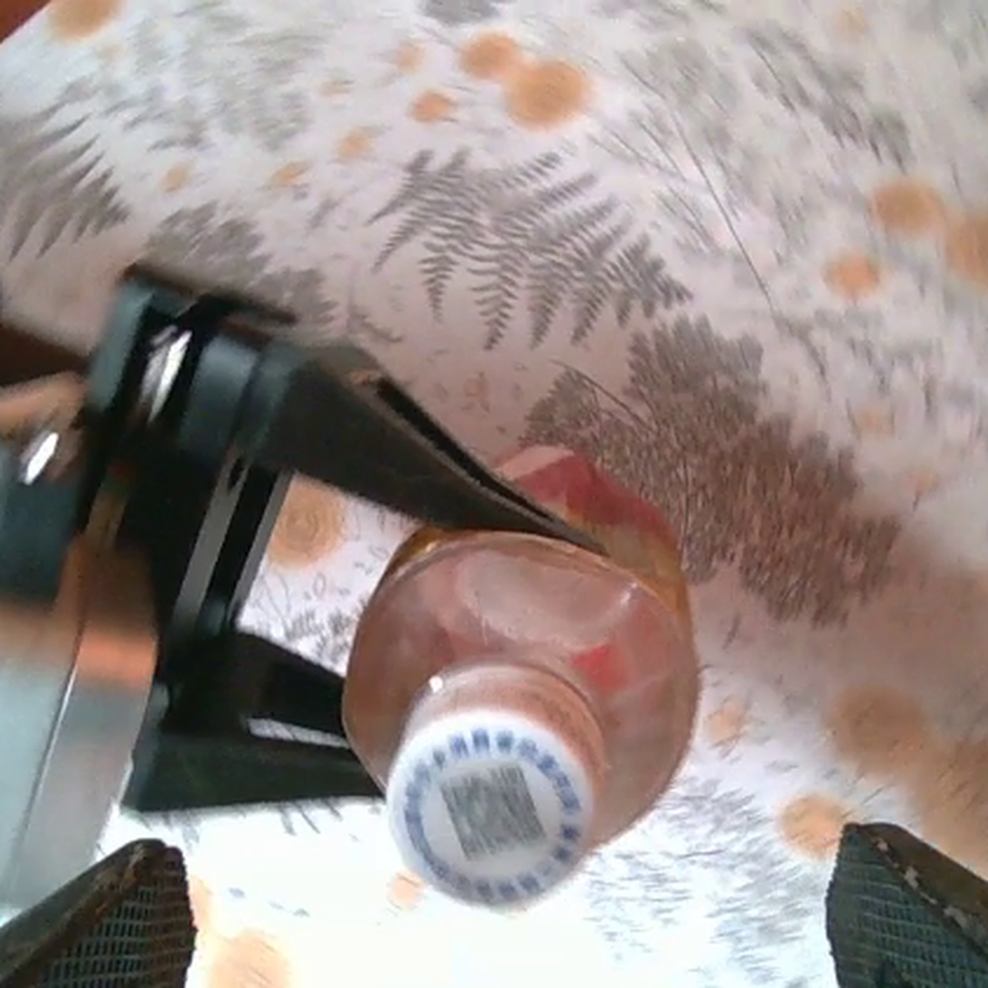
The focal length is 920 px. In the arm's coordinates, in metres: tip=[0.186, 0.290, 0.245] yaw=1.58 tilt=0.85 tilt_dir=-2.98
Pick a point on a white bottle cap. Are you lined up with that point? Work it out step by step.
White bottle cap: pixel (502, 748)
Where the gripper would land if it went straight down: (545, 885)
Gap right in the image ≈ -0.004 m
Gap up in the image ≈ 0.016 m
Image right, in the arm's axes = (cos(yaw), sin(yaw)) = (cos(1.58), sin(1.58)) = (-0.009, 1.000)
Image up, in the arm's axes = (-sin(yaw), cos(yaw)) = (-1.000, -0.009)
Move = gap right × image right + gap up × image up = -0.004 × (-0.009, 1.000) + 0.016 × (-1.000, -0.009) = (-0.016, -0.004) m
Target = tip + move = (0.186, 0.290) + (-0.016, -0.004) = (0.170, 0.286) m
Distance to move = √((-0.016)² + (-0.004)²) = 0.016 m
Lined up (within 0.02 m)? 0.016 < 0.02, so yes
